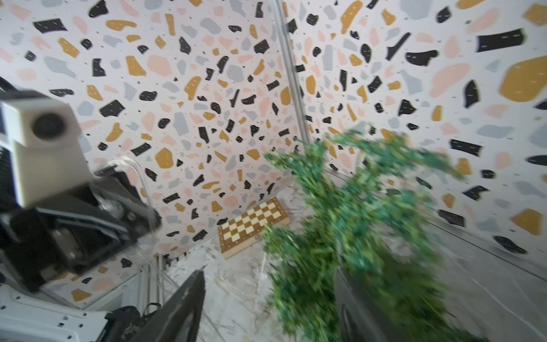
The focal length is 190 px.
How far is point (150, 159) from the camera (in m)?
0.625
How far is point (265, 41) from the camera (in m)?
0.671
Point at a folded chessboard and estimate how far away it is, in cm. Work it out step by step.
Pixel: (253, 226)
Opposite edges: (220, 244), (284, 208)
Size in the image = √((284 - 220)² + (244 - 208)²) = 73 px
Real size ≈ 24.3 cm
Distance from the camera = focal length · real size / size in the image = 190 · 24.3 / 73 = 63.2 cm
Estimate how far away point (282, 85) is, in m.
0.751
